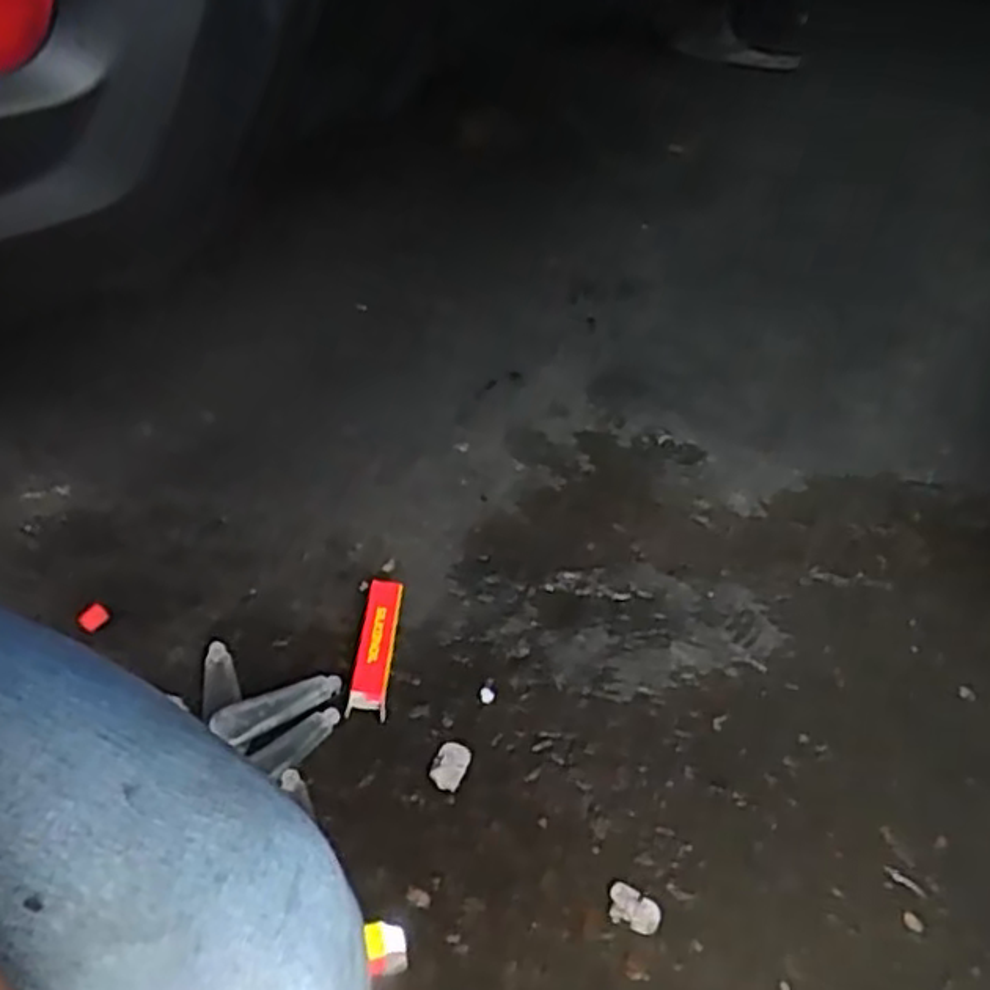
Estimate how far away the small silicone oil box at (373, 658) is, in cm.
72.1
